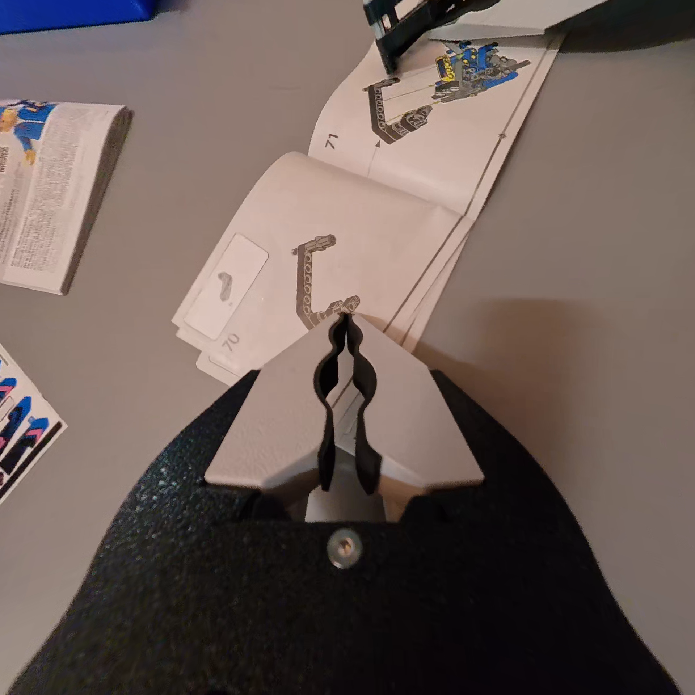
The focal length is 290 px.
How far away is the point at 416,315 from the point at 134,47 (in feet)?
0.943

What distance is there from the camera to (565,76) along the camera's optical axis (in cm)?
16.0

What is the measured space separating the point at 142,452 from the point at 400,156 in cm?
21.2

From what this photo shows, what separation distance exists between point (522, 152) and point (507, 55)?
0.061m

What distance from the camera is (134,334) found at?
17.2cm

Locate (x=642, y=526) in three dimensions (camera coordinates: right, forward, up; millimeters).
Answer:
(121, 120, -74)

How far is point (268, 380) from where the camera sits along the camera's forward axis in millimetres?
93

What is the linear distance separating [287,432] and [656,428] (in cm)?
15.7

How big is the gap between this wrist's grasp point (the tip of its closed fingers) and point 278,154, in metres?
0.116

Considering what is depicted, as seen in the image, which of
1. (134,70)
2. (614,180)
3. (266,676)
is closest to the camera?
(266,676)

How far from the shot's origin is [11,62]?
0.761 ft

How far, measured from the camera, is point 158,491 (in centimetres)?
6.2

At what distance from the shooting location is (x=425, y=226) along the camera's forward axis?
0.510 feet

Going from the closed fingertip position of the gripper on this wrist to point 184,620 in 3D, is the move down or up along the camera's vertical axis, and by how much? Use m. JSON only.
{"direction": "down", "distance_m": 0.054}

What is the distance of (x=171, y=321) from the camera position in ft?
0.557

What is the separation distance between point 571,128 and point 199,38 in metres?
0.251

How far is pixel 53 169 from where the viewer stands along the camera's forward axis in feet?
0.635

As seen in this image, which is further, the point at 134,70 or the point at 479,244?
the point at 134,70

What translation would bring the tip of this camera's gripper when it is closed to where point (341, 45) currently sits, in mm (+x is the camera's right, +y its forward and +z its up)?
(-4, 34, 179)

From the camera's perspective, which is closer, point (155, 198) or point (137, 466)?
point (137, 466)

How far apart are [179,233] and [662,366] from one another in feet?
0.855

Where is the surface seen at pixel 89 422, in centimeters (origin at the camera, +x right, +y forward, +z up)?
(-14.7, 16.6, -4.3)

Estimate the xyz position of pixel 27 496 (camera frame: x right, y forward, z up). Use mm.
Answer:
(-179, 163, -83)

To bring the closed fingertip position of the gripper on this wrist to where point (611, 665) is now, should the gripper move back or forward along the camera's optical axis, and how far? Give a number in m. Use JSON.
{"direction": "back", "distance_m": 0.114}

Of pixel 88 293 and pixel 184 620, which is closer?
pixel 184 620

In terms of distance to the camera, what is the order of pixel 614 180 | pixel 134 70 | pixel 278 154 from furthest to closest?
1. pixel 134 70
2. pixel 278 154
3. pixel 614 180

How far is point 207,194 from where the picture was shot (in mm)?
182
